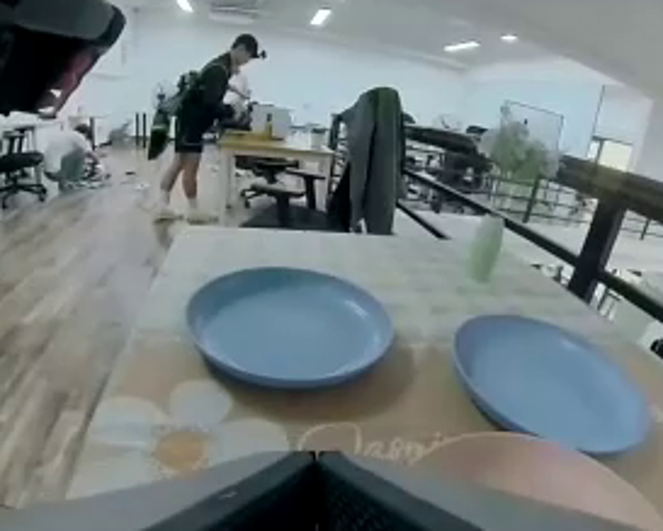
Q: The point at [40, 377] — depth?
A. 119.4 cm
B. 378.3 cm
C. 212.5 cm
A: A
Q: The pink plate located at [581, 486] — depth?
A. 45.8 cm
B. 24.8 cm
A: B
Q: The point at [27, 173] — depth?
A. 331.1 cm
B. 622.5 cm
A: A
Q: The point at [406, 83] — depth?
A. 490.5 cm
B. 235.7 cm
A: A
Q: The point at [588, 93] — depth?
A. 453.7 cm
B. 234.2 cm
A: A
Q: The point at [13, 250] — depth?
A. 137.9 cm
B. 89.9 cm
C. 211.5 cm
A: C
